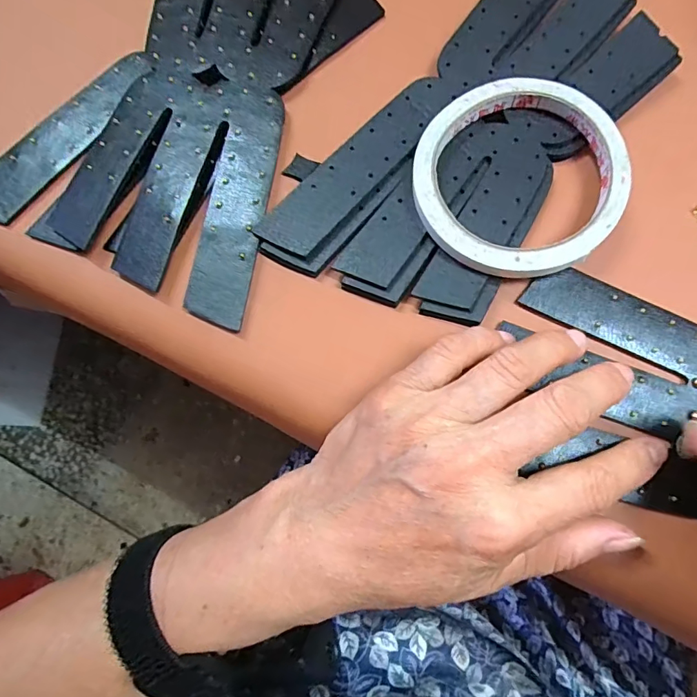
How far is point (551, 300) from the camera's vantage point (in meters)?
0.20

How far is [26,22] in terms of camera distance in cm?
31.4

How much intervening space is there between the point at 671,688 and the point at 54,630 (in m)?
0.40

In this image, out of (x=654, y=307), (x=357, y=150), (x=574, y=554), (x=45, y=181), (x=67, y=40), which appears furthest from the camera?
(x=67, y=40)

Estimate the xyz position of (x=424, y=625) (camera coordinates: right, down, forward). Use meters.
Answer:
(0.045, 0.158, 0.266)

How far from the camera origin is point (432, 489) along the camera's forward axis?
0.499ft

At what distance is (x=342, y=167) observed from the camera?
0.717ft

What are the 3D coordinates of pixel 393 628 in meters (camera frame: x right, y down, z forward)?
(0.026, 0.156, 0.262)

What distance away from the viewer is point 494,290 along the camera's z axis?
19.9 cm

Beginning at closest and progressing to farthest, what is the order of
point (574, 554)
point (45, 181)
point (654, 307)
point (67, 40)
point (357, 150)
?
point (574, 554) < point (654, 307) < point (357, 150) < point (45, 181) < point (67, 40)

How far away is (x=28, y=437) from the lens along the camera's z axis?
1121 mm

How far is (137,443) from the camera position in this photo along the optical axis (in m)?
1.04

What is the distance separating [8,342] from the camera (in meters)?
1.33

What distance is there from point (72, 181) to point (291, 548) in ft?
0.65

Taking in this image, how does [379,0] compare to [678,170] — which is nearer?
[678,170]

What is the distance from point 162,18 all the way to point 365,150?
0.13 metres

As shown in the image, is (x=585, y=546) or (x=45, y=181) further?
(x=45, y=181)

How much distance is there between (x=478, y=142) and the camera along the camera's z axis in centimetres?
21.9

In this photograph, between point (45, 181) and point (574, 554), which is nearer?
point (574, 554)

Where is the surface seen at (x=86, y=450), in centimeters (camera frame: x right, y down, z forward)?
(-56.0, 22.2, 108.0)

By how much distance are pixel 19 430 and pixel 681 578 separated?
4.313 feet

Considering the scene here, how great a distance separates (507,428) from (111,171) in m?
0.21

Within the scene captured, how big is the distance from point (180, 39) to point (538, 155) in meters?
0.19
